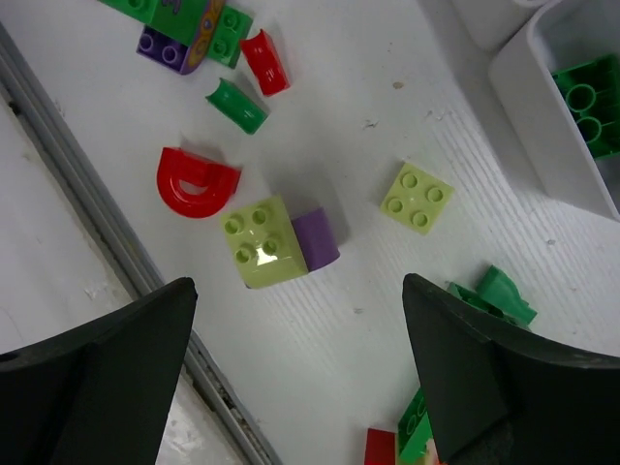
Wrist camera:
If the photo is rotated 90 degrees clockwise, which ends up farther right: the green lego at (259, 232) or the green brick at (235, 23)? Answer: the green brick
The white tray at (572, 33) would fall on which page of a book spread, left or right, if the image is printed mirrored? Answer: left
Counting pixel columns from the left edge, does the white tray at (572, 33) come before the middle column? Answer: no
If the items were numbered upward starting from the bottom of the picture, which of the green brick at (235, 23) or the green lego at (259, 232) gets the smaller number? Answer: the green lego
